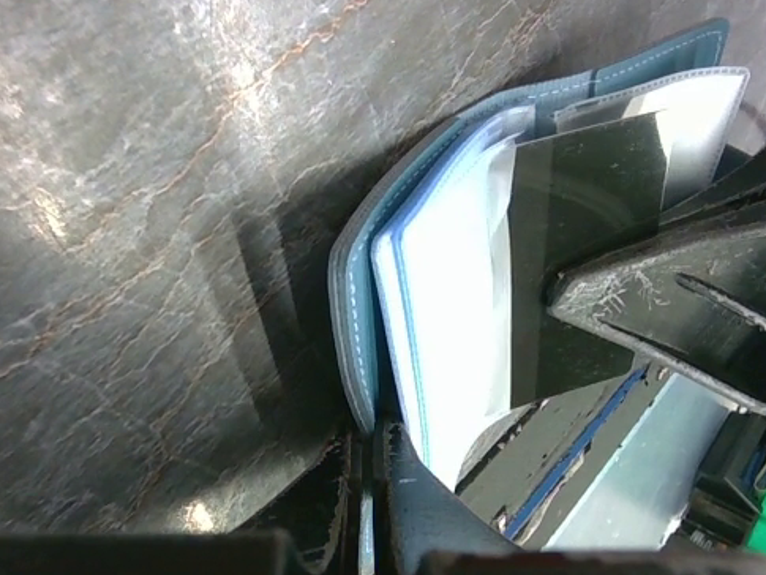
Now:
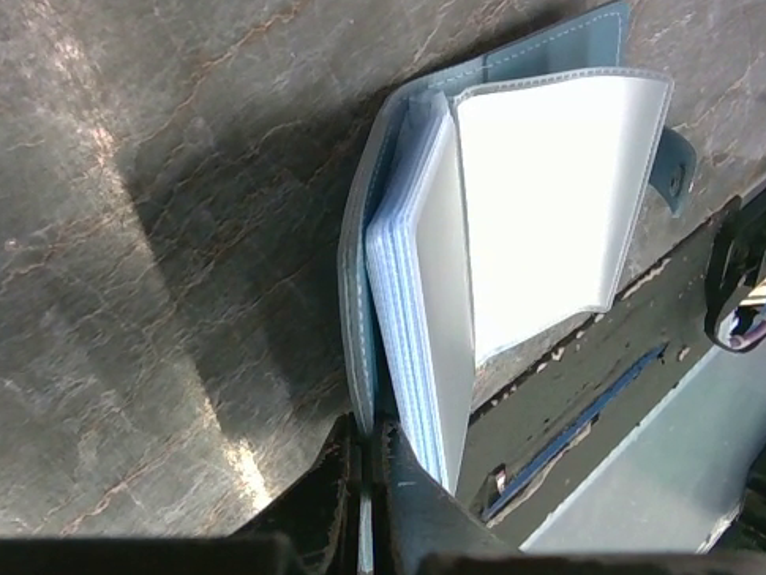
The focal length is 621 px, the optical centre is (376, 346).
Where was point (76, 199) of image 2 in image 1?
[72, 274]
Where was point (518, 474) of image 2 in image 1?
[518, 514]
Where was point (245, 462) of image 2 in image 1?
hidden
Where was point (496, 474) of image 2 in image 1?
[498, 517]
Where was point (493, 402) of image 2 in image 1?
[500, 445]
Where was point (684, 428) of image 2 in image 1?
[653, 442]
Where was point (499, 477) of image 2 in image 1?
[501, 520]
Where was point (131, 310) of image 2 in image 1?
[137, 404]
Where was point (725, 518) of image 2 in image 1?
[676, 519]
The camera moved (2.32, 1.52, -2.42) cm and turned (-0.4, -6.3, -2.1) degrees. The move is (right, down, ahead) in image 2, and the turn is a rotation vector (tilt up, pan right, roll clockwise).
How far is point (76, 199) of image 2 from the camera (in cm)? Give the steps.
In image 1: (72, 274)
Lens distortion: small
With the camera's turn undone = (72, 274) rotated by (0.4, 6.3, 2.1) degrees = (155, 264)
Shift in x = 155 − 76 = 79 px
Pixels from centre = 155 − 376 = -221 px
Depth = (focal length × move right − pixels from centre × move ahead) ÷ shift = (621 × 2.32 − (-221) × (-2.42)) ÷ 79 = (1440.72 − 534.82) ÷ 79 = 905.9 ÷ 79 = 11.5 cm
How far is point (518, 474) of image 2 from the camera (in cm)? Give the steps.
In image 1: (518, 514)
Lens distortion: small
With the camera's turn undone = (518, 514) rotated by (0.4, 6.3, 2.1) degrees = (585, 521)
Shift in x = 585 − 518 = 67 px
Pixels from centre = 585 − 376 = 209 px
Depth = (focal length × move right − pixels from centre × move ahead) ÷ shift = (621 × 2.32 − 209 × (-2.42)) ÷ 67 = (1440.72 − (-505.78)) ÷ 67 = 1946.5 ÷ 67 = 29.1 cm
